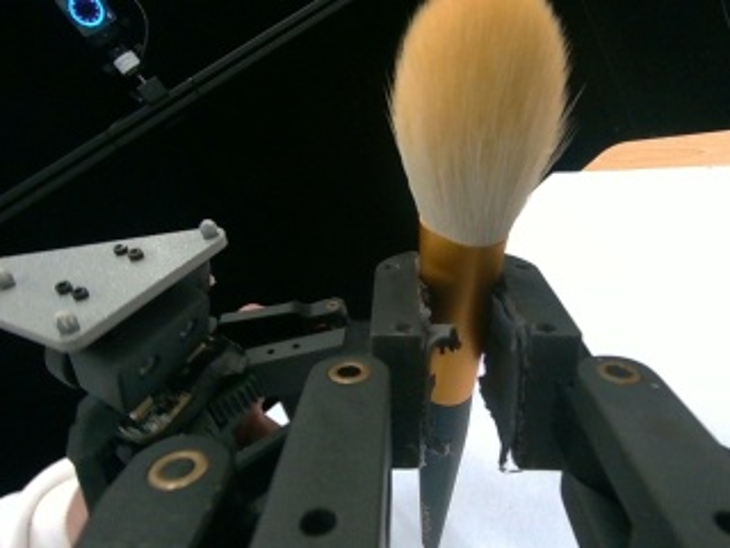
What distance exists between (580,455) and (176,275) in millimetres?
148

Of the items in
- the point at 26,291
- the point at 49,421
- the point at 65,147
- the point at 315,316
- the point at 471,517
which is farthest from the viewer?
the point at 49,421

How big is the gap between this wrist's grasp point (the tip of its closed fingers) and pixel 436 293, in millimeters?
17

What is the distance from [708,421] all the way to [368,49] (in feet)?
3.600

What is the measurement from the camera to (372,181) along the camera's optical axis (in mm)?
1217

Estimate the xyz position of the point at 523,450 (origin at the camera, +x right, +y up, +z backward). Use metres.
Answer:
(0.026, -0.029, -0.079)

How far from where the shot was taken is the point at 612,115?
1.309 metres

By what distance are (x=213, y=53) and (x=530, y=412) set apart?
1.139m

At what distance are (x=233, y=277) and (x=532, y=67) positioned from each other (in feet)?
3.727

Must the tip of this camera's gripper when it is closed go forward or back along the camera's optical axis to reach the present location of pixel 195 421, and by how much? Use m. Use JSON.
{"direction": "forward", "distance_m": 0.077}

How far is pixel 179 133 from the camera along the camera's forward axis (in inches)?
41.15

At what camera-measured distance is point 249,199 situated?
1133mm

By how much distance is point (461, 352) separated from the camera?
0.097m

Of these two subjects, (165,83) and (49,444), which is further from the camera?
(49,444)

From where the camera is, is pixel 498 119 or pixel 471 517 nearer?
pixel 498 119

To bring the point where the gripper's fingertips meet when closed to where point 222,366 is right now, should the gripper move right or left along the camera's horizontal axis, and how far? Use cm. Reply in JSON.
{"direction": "left", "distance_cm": 7.3}

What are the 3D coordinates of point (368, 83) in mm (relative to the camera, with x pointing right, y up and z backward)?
(11, 444, -1158)

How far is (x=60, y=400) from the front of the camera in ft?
3.701

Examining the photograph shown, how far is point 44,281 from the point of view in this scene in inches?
6.90

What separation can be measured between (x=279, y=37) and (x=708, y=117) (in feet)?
3.315

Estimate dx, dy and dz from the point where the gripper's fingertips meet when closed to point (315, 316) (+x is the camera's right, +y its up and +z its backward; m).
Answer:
(-0.039, -0.011, -0.101)

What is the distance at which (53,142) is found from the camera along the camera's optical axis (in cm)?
100.2

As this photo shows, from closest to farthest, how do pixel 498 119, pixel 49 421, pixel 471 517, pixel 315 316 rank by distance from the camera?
pixel 498 119, pixel 315 316, pixel 471 517, pixel 49 421

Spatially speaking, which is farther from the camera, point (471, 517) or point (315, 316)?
point (471, 517)

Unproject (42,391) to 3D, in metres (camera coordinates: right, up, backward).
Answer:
(-0.682, -0.250, -1.111)

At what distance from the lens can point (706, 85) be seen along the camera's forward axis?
3.532 feet

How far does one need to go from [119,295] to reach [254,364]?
0.176 ft
